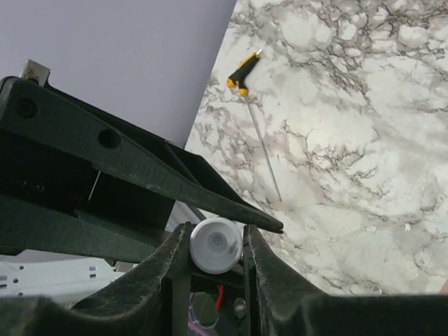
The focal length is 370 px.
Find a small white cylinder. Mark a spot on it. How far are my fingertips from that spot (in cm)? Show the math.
Where the fingertips would meet: pixel (221, 233), depth ≈ 14.9 cm
Small white cylinder: pixel (217, 240), depth ≈ 12.8 cm
Ahead = object depth − fingertip depth = 12.8 − 14.9 = -2.1 cm
Right of the fingertips ≈ -0.1 cm
Down from the fingertips ≈ 0.0 cm
Total distance = √(ahead² + right² + down²) = √((-2.1)² + (-0.1)² + 0.0²) = 2.1 cm
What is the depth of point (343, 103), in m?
0.470
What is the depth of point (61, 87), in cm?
64.3
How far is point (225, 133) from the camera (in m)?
0.663
